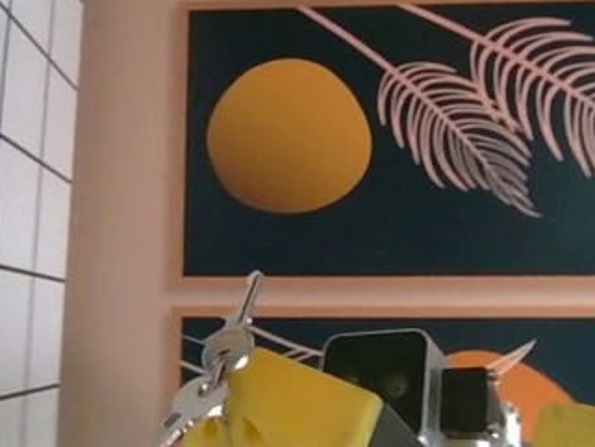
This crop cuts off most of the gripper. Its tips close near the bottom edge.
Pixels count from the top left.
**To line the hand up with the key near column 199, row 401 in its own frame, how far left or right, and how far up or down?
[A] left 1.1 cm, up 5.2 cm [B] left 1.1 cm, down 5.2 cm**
[B] left 1.1 cm, down 5.2 cm

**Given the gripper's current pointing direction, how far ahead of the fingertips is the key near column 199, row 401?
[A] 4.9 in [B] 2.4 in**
[B] 2.4 in

